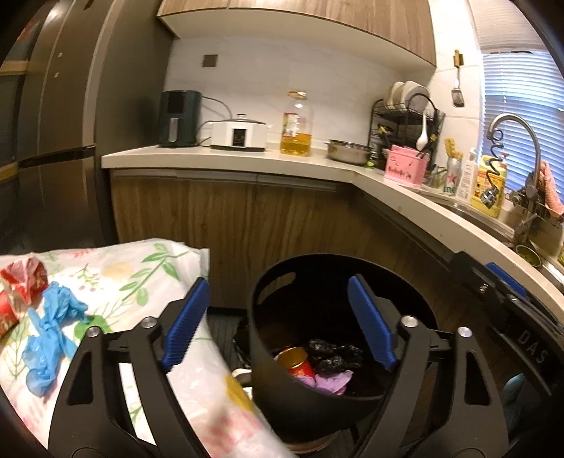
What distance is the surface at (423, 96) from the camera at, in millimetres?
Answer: 778 millimetres
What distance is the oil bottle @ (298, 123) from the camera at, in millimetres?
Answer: 963 millimetres
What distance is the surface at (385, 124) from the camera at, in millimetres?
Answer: 1166 millimetres
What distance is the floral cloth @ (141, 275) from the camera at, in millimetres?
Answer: 313 millimetres
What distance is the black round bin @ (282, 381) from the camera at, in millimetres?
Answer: 137 millimetres
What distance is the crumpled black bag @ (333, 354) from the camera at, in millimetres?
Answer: 305 millimetres
